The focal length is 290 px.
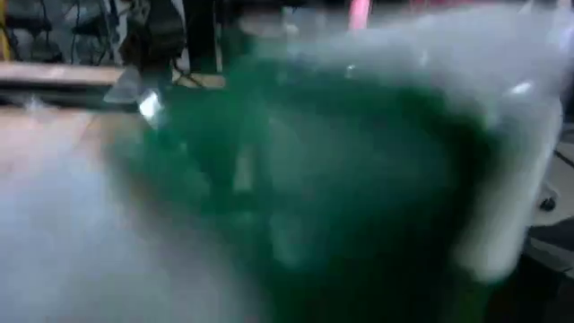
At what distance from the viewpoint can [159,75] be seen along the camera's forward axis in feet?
1.683

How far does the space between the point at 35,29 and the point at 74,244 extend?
3.125 meters

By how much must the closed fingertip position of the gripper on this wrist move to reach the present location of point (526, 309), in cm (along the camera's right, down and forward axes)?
(4.4, 1.4, -4.3)

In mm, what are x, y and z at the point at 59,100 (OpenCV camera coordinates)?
(-401, -111, 500)

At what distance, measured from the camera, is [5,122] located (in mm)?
458

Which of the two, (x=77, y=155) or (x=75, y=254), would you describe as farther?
(x=77, y=155)

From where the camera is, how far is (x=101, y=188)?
372mm

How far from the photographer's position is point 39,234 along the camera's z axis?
1.020 ft

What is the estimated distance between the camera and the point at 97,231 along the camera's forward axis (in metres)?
0.321

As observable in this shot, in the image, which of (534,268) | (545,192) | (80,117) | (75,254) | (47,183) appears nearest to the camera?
(534,268)

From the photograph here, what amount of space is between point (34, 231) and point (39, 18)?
275.4 cm

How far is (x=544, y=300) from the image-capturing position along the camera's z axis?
62mm

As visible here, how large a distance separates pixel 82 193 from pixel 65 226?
5.4 cm

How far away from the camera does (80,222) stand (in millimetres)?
328

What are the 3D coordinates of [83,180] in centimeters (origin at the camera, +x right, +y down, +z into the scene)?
(-27.1, 2.1, 37.9)

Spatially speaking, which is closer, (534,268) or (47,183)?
(534,268)

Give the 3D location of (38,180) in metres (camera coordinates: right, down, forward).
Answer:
(-0.325, 0.021, 0.371)

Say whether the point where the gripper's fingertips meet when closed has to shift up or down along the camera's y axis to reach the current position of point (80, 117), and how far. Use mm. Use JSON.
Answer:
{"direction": "up", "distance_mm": 98}

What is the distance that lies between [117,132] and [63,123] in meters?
0.091

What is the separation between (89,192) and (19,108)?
27.7 centimetres

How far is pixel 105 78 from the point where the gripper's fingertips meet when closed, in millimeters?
642

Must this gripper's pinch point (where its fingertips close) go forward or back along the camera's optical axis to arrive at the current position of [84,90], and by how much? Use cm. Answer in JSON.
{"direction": "forward", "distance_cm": 42.3}

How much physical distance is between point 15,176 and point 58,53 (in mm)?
2760

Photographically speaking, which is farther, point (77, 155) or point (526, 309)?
point (77, 155)

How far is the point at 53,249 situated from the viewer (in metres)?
0.299

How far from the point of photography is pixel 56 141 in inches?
17.14

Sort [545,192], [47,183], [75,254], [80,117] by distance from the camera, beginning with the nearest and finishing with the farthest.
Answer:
[75,254] < [47,183] < [80,117] < [545,192]
